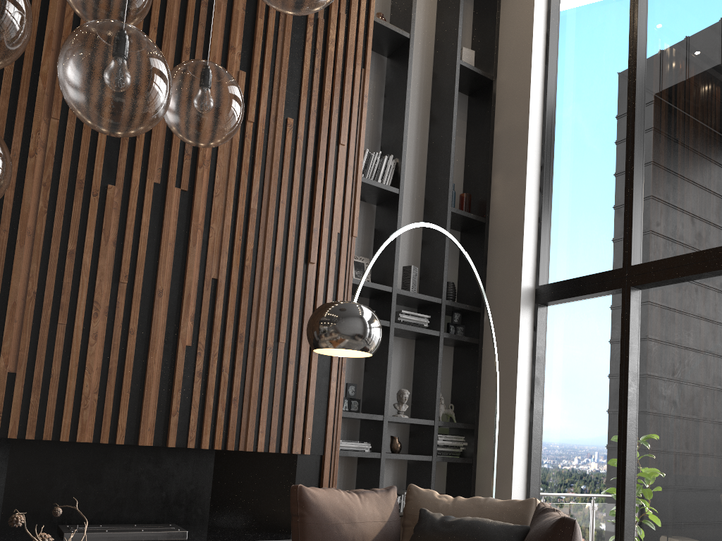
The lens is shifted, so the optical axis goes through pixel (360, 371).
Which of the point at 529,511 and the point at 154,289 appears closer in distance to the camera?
the point at 529,511

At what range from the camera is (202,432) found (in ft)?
12.7

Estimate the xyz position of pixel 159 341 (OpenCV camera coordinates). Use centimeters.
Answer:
(-123, -18, 376)

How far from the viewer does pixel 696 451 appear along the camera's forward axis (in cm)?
399

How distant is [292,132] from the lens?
170 inches

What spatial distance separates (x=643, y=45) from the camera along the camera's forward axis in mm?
4665

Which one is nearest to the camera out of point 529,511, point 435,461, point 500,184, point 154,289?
point 529,511

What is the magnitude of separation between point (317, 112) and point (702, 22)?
2762 mm

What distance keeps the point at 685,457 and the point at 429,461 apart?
1.89m

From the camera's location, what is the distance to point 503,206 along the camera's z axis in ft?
17.7

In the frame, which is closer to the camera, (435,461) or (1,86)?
(1,86)

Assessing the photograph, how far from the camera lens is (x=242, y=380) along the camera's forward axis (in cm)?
404

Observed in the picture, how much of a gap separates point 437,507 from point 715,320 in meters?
2.22

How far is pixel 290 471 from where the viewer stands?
13.9ft

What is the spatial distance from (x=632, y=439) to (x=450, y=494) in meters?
1.70

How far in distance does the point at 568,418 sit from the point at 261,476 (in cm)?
242

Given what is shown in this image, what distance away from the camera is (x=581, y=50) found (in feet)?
17.1

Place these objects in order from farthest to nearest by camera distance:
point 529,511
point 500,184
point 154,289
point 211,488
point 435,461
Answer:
point 500,184
point 435,461
point 211,488
point 154,289
point 529,511

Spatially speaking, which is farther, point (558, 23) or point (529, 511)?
point (558, 23)

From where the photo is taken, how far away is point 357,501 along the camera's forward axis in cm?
328

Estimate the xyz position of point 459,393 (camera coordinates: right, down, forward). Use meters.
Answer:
(0.88, 0.20, 5.53)

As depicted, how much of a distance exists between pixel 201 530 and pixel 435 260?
2910 millimetres

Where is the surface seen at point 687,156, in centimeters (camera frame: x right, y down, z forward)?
(227, -149, 428)
